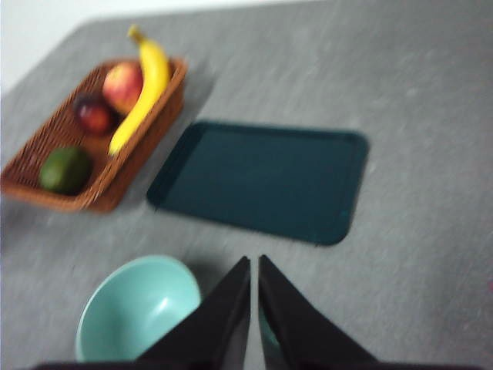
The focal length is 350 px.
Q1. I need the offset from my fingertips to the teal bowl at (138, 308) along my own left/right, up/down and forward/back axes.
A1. left 119 millimetres, then down 178 millimetres, then forward 185 millimetres

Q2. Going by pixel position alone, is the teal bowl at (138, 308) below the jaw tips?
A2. yes

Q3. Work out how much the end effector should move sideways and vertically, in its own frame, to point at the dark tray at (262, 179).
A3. right 12 millimetres, then down 80 millimetres

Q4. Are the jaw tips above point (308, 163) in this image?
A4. no

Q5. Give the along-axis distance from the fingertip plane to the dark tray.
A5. 305 millimetres

